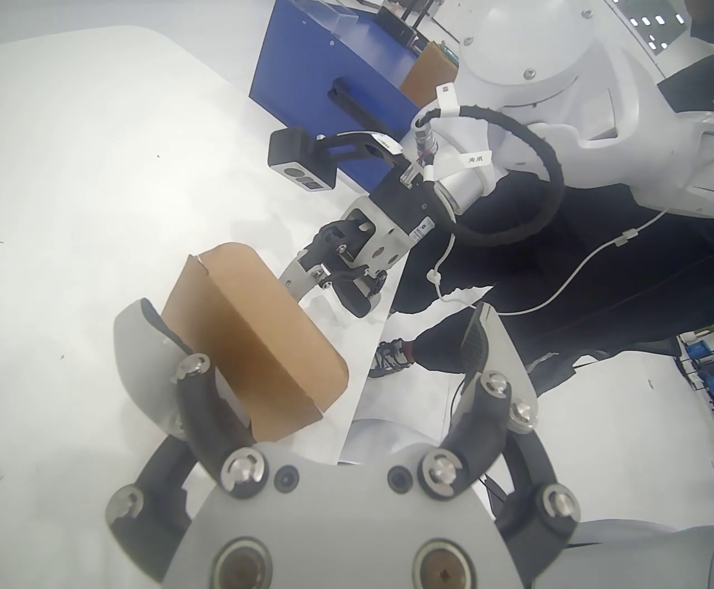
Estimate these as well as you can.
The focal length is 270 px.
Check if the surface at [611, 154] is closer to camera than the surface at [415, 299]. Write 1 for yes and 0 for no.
1
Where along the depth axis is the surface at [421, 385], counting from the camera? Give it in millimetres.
1211 mm
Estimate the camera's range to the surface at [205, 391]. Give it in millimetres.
75 mm
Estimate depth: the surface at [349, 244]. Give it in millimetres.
194 mm
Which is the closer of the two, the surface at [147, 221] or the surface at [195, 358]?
the surface at [195, 358]
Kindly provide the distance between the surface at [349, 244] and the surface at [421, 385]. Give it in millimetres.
1162 mm
